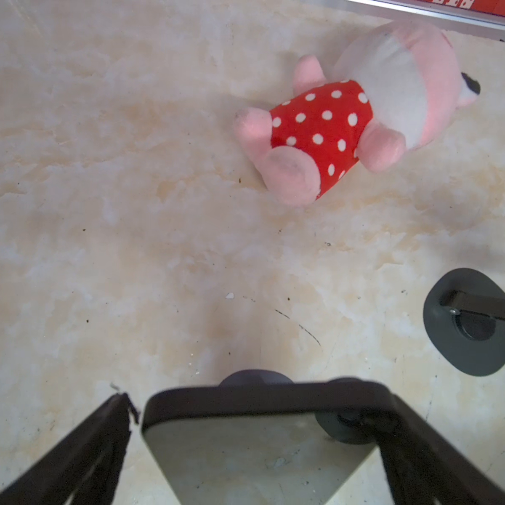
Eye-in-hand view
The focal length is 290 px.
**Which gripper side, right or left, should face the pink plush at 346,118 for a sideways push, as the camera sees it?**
right

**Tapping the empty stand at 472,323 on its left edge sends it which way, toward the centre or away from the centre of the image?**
away from the centre

